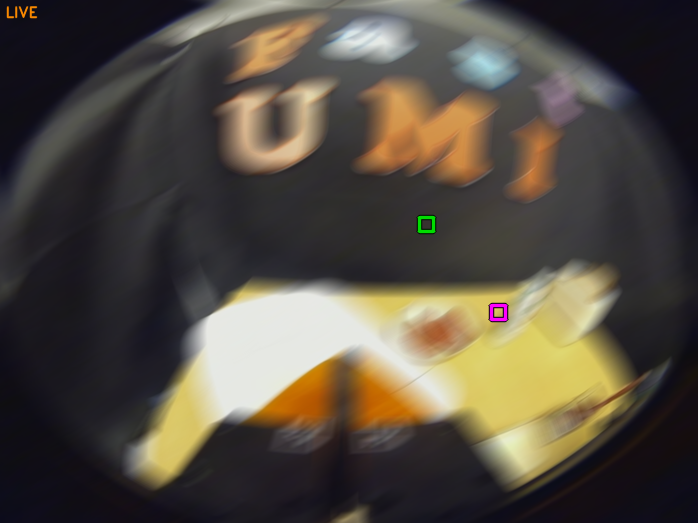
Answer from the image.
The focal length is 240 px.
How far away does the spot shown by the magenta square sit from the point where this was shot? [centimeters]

55.2 cm

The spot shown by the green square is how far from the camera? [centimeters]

66.4 cm

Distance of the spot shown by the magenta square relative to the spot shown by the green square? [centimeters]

36.7 cm

